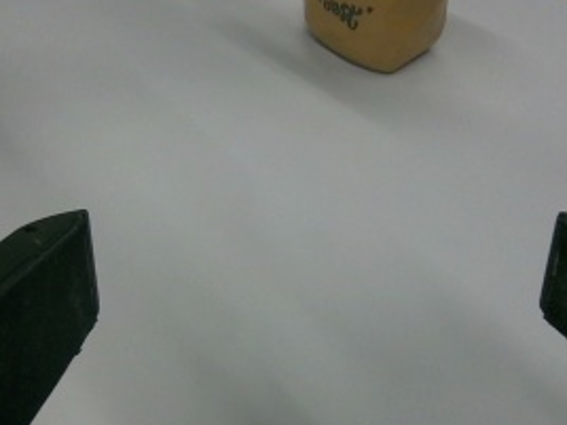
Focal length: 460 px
**The surface at (491, 280) from the surface at (263, 252), distance in m? No need to be exact. Number only.**
0.09

**Taking depth into account, what's the distance between the surface at (178, 7) and the cup @ (381, 3) in m? No need to be exact. Number only.**
0.15

**How far does the surface at (242, 32) lie from the point of view of this shot in m? No need to be exact. Number only.**
0.29

**Give the depth of the surface at (432, 146) relative to the camera. Report lengths in m. No need to be exact. Number only.**
0.23

**What distance is the surface at (536, 159) from the camera at in m? No need to be exact. Number only.**
0.23

